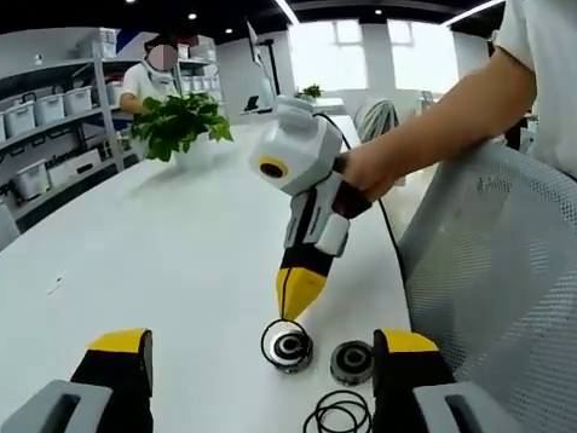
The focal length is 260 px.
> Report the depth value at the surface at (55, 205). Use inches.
67.5 inches
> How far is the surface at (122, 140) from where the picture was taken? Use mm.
2235 millimeters
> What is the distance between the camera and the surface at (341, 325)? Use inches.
9.8 inches
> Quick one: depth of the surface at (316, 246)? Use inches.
8.2 inches
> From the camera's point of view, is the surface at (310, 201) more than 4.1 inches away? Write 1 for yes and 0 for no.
1
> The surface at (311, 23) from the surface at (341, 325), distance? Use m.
5.991 meters
